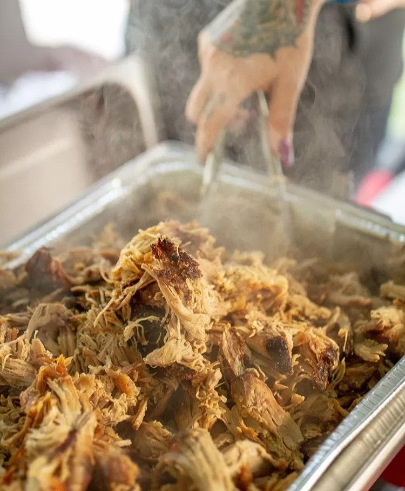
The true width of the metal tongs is 0.073 m.
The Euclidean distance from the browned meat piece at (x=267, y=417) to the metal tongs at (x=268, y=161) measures 0.277 m.
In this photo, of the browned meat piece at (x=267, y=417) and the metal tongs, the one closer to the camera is the browned meat piece.
